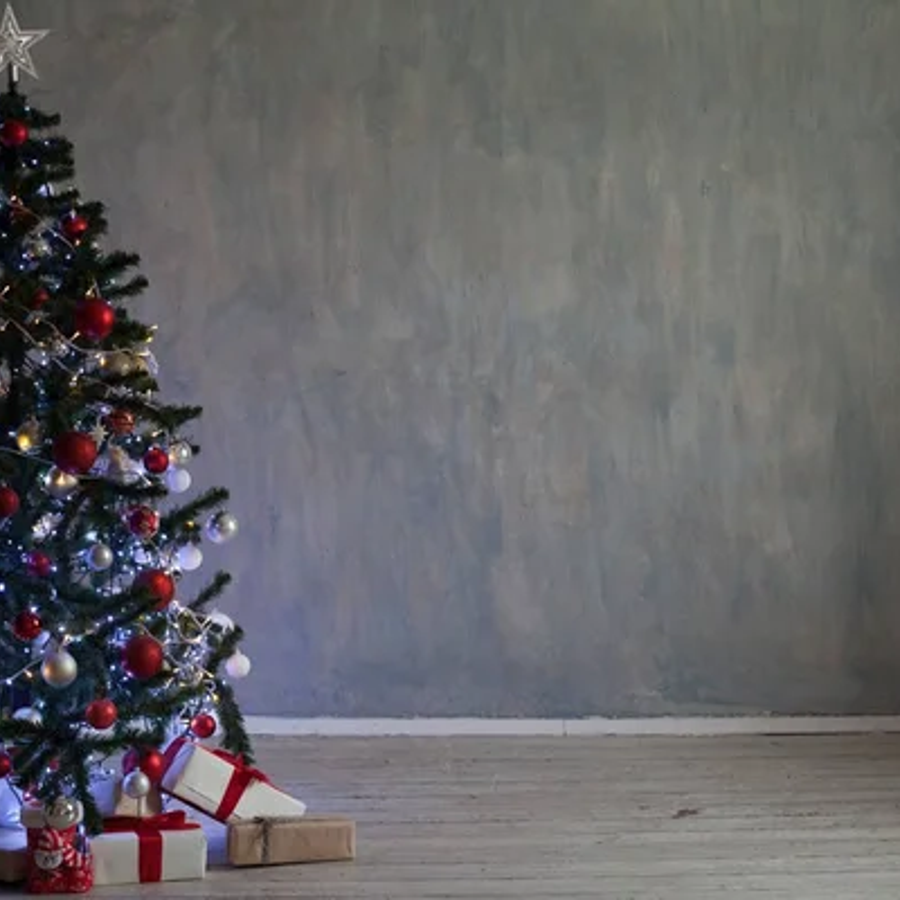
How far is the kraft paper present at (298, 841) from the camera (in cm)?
333.2
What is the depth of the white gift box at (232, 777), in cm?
338.9
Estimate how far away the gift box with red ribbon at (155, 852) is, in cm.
321.3
